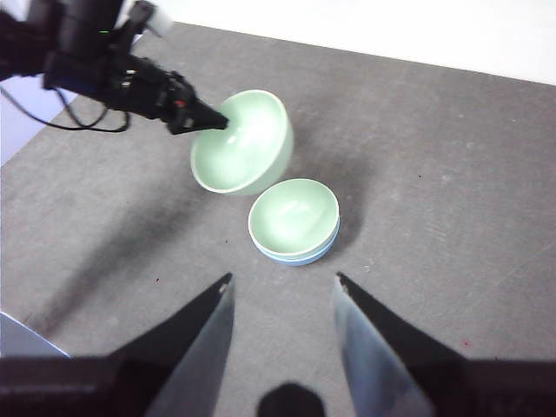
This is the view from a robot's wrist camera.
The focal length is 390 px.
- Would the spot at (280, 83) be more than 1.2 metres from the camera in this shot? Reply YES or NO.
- NO
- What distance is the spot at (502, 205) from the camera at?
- Around 0.59 metres.
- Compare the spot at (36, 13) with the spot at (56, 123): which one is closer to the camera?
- The spot at (36, 13), I think.
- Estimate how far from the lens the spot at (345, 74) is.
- Approximately 0.82 metres.
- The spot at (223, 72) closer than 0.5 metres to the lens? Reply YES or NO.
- NO
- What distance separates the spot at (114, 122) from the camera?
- It's about 0.84 metres away.
